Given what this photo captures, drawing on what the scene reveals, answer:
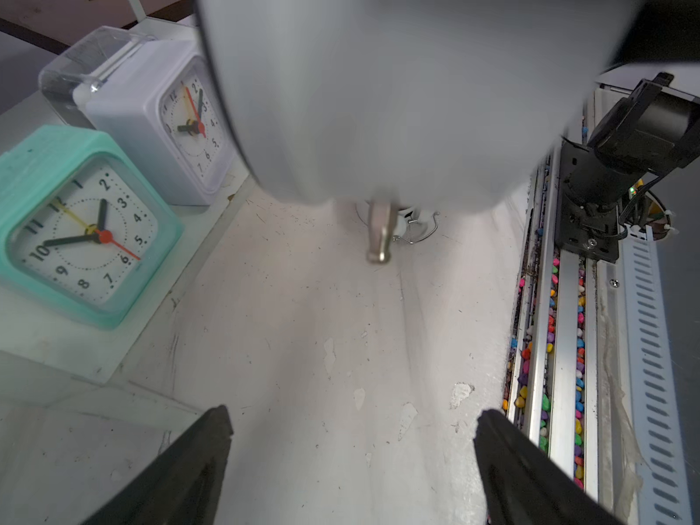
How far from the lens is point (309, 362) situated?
0.296 metres

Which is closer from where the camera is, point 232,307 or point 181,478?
point 181,478

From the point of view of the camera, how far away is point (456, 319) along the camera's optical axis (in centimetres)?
32.0

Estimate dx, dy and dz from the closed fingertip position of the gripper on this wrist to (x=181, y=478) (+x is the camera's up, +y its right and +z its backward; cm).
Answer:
(0.2, -4.2, 2.6)

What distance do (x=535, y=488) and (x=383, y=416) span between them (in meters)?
0.218

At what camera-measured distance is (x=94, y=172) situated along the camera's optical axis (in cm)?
12.5

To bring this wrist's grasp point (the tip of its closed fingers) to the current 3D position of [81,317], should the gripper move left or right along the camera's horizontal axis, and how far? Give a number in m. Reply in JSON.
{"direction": "left", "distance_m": 0.114}

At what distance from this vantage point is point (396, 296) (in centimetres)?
33.2

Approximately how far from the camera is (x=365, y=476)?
25.1 cm

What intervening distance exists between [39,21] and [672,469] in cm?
69.6

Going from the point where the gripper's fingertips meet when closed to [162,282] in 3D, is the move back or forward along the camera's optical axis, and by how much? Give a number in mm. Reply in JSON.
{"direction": "forward", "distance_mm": 59}

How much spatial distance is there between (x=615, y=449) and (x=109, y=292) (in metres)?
0.398

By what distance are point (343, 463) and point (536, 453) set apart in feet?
0.723

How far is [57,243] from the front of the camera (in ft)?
0.378

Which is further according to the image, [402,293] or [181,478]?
[402,293]

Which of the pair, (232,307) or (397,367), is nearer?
(397,367)

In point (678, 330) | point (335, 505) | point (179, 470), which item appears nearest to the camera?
point (179, 470)

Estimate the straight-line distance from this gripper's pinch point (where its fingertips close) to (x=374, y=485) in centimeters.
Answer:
19.8

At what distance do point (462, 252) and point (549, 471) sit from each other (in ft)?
1.026

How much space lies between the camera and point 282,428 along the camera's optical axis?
26.8cm

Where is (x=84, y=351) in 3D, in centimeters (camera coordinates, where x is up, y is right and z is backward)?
(-3.8, -12.0, -13.7)

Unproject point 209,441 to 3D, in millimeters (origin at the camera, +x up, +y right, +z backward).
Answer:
(-46, -38, -82)

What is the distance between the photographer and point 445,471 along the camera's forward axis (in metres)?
0.253

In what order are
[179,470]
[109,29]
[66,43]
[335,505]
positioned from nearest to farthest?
1. [179,470]
2. [109,29]
3. [335,505]
4. [66,43]

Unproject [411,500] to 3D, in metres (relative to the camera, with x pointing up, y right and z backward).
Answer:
(-0.182, 0.051, -0.243)

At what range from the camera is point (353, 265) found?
351mm

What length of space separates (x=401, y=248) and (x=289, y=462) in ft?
0.777
